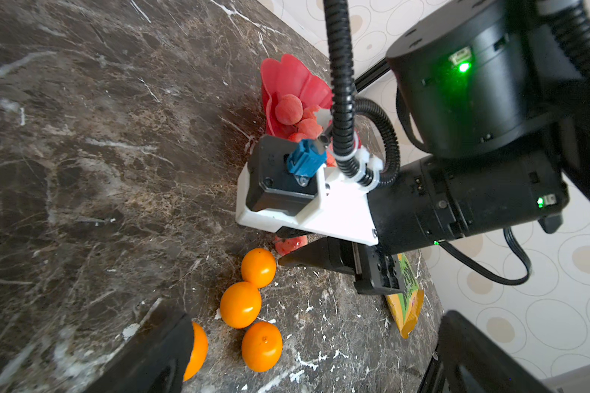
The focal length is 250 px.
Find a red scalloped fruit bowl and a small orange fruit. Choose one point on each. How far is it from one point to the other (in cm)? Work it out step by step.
Red scalloped fruit bowl: pixel (288, 77), depth ≈ 39.5 cm
Small orange fruit: pixel (258, 267), depth ≈ 22.5 cm
Difference across the image ≈ 22.3 cm
Depth difference = 39.5 - 22.5 = 17.0 cm
Straight-line distance = sqrt(difference across the image^2 + depth difference^2) = sqrt(22.3^2 + 17.0^2) = 28.0 cm
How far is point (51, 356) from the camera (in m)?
0.133
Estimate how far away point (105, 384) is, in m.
0.062
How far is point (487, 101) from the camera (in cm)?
11.7
